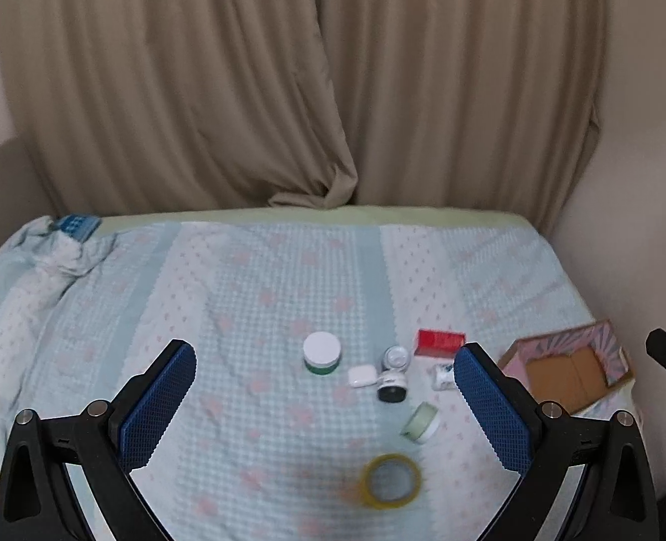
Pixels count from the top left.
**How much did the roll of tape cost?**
Can't tell from the photo.

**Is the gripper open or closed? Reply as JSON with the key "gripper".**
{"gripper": "open"}

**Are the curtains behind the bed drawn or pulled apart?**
The curtains are drawn across.

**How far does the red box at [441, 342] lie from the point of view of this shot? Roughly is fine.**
Around 584 mm

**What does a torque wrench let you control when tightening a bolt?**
How much turning force is applied

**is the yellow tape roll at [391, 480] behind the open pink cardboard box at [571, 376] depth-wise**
No

